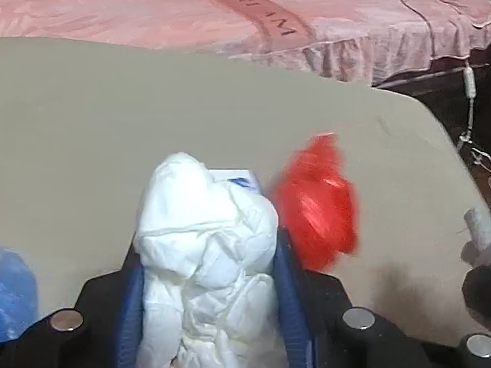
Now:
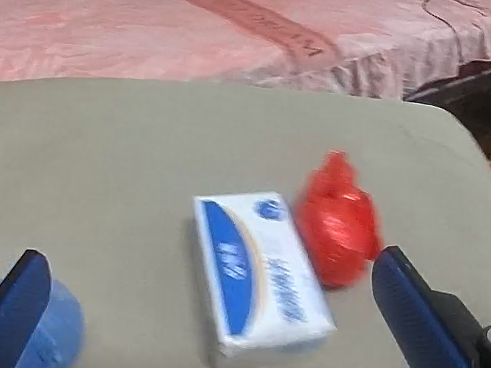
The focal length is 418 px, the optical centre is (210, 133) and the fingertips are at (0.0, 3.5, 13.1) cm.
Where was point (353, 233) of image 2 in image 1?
[330, 220]
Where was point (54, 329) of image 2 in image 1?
[8, 305]
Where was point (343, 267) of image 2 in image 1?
[318, 253]
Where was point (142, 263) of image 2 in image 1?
[103, 237]
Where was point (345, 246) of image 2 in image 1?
[320, 232]
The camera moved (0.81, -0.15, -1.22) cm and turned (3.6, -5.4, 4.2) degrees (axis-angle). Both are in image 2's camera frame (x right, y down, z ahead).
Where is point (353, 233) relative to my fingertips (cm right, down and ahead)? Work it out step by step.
In image 1: (330, 220)
Lens distortion: too large to triangulate
Depth by eye ≈ 21.3 cm
Right of the camera ≈ 7.8 cm
Down from the camera ≈ 5.5 cm
Offset = (right, down, depth) - fingertips = (7.8, 5.5, 21.3) - (0.0, 3.5, 13.1) = (7.8, 2.0, 8.2) cm
Between the fingers? no
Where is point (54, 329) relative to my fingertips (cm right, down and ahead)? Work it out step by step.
In image 1: (8, 305)
Lens distortion: too large to triangulate
Depth by eye ≈ 18.1 cm
Right of the camera ≈ -7.8 cm
Down from the camera ≈ 9.8 cm
Offset = (right, down, depth) - fingertips = (-7.8, 9.8, 18.1) - (0.0, 3.5, 13.1) = (-7.8, 6.3, 5.0) cm
Between the fingers? no
